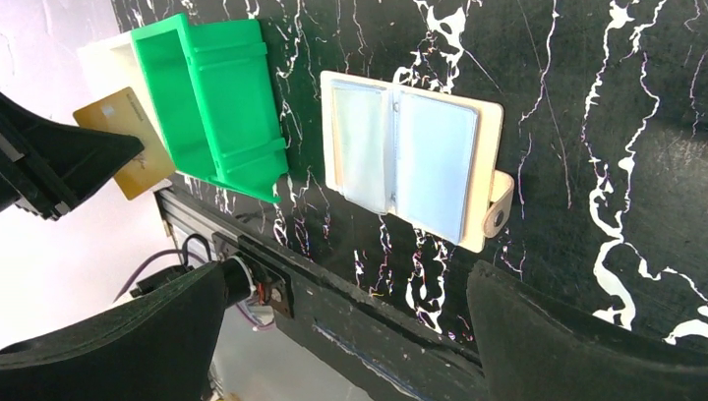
Relative to the camera, the spot at pixel [29, 80] sits at a depth of 63 centimetres.
Relative to the camera, the spot at pixel [268, 268] sits at a depth of 56 centimetres.
Relative to the camera, the spot at pixel [137, 237] sits at a depth of 80 centimetres.
Relative to the camera, the spot at pixel [548, 380] sits at a depth of 9 centimetres.
Relative to the camera, the spot at pixel [506, 63] sits at a depth of 24 centimetres.
